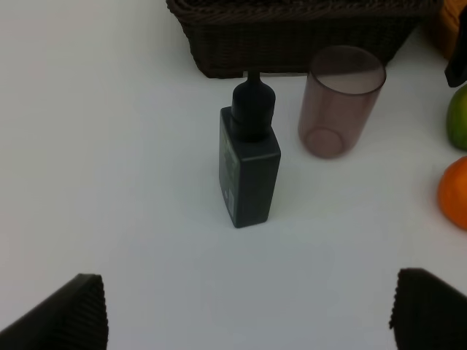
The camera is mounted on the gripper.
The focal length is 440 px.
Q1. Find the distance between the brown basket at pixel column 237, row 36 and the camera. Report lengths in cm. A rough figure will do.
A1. approx. 47 cm

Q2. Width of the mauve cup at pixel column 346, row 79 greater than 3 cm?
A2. yes

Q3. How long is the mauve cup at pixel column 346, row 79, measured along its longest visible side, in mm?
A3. approx. 111 mm

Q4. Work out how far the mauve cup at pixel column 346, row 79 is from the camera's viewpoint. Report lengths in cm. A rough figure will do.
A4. approx. 41 cm

